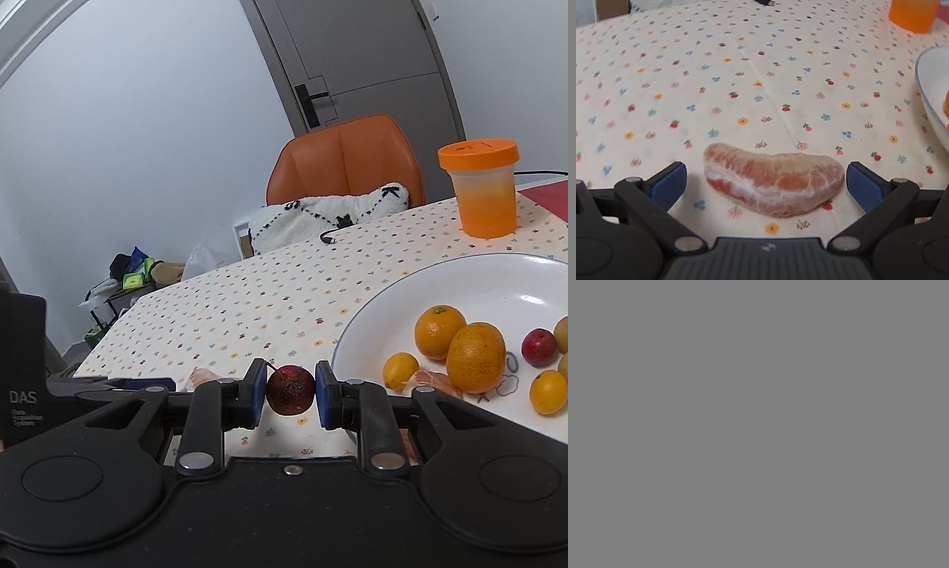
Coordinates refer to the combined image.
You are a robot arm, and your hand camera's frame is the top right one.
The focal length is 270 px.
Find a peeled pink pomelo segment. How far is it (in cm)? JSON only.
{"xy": [775, 187], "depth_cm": 13.9}
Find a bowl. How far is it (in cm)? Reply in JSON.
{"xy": [948, 66], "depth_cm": 24.1}
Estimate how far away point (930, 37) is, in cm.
35.7
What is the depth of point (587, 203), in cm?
7.1
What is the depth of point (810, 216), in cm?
14.7
